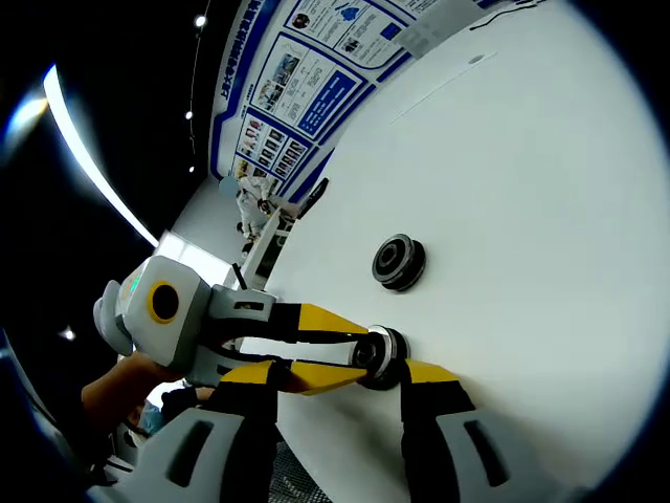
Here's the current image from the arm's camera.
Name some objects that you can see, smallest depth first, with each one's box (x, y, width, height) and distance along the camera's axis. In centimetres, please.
1. blue white wall poster: [251, 36, 113, 102], 183.3 cm
2. blue white wall poster: [237, 110, 72, 70], 290.4 cm

